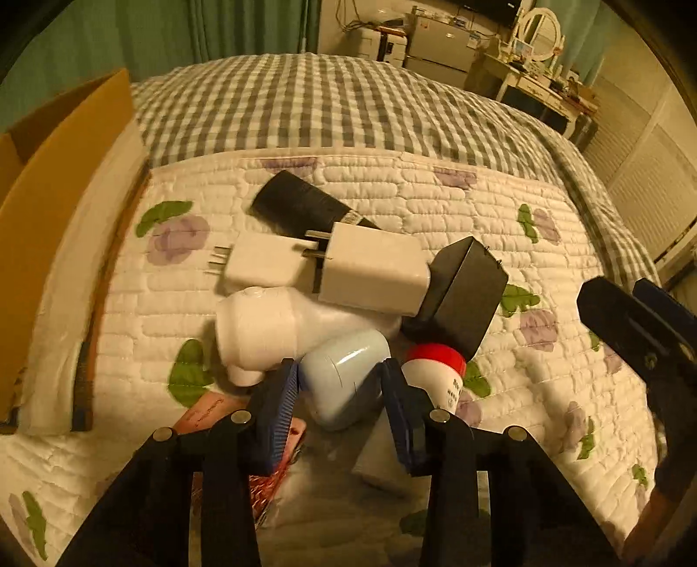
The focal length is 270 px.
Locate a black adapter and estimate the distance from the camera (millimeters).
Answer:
(461, 297), 129 millimeters

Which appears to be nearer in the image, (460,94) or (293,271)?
(293,271)

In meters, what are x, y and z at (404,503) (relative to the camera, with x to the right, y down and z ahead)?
(0.030, 0.091, 0.092)

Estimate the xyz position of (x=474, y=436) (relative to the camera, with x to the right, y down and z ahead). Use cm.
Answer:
(4.2, 4.2, 6.7)

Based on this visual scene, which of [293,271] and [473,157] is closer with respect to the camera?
[293,271]

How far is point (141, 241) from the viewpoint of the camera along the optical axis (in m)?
0.158

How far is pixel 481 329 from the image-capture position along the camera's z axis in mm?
128

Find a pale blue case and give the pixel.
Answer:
[344, 375]

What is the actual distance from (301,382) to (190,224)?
13.9 cm

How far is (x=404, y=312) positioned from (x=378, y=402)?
0.150ft

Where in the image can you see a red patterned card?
[218,415]

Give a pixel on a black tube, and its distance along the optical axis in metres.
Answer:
(300, 210), 0.170 metres

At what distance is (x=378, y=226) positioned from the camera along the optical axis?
0.188 metres

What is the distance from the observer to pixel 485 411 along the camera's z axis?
5.02 inches

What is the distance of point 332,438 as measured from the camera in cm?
12.2

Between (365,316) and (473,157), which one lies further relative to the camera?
(473,157)

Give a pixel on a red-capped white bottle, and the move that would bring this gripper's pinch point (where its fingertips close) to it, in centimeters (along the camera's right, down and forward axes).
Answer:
(435, 371), offset (4.5, -0.1, -1.5)

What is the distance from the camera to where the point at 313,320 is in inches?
4.88

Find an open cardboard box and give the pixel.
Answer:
(56, 183)

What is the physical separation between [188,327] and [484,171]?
0.932 ft

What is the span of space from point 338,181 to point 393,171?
4.7cm

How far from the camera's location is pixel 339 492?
0.323 ft

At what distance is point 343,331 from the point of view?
127 mm
